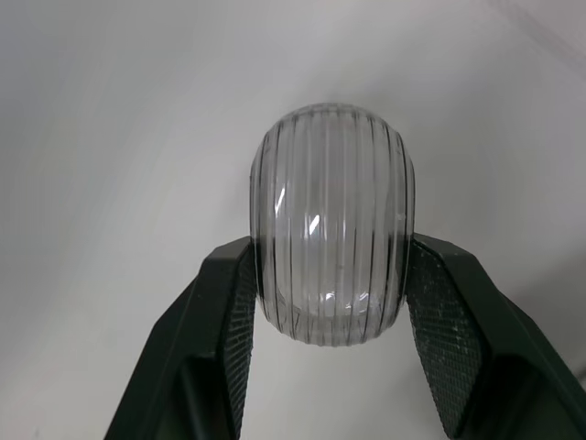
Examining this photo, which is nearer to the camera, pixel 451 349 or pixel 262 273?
pixel 451 349

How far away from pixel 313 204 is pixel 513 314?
0.152ft

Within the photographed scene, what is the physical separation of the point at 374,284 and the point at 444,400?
0.093 feet

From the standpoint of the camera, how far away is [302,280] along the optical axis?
3.53 inches

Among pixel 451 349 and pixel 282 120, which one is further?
pixel 282 120

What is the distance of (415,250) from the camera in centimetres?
8.8

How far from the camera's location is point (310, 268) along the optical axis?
8.9 cm

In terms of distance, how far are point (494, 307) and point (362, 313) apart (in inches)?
1.31

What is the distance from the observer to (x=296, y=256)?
0.089 m

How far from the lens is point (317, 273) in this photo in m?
0.088

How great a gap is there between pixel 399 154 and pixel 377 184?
1.1 centimetres

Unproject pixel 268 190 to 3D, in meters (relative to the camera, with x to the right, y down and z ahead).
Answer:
(-0.007, -0.007, 0.090)

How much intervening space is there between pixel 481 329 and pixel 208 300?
4.8cm

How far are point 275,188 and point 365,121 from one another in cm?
2.8

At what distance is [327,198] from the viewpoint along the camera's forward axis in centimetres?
8.5

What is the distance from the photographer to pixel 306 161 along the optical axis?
8.7 cm

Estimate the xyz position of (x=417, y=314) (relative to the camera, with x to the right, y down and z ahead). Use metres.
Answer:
(0.029, 0.024, 0.087)

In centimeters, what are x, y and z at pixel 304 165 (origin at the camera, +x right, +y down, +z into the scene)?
(0.1, -1.3, 8.7)

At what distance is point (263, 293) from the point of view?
9.6 cm

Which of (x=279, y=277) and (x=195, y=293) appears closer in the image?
(x=195, y=293)

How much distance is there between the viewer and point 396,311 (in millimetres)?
92
